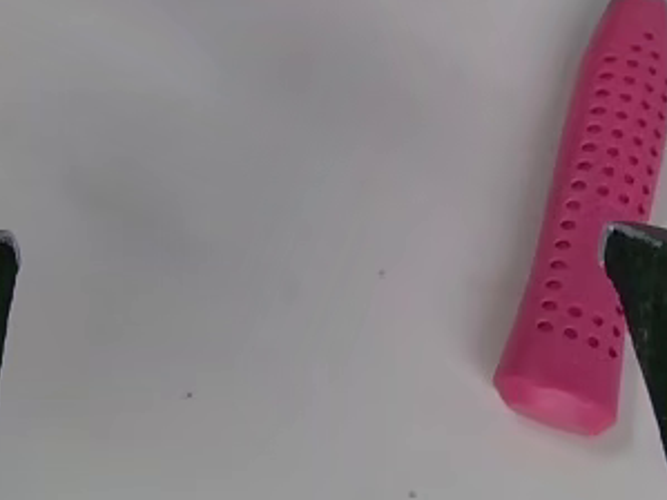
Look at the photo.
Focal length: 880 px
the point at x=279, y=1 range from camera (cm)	22
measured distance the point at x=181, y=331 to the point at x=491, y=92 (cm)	9
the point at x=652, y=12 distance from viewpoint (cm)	21
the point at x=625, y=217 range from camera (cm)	19
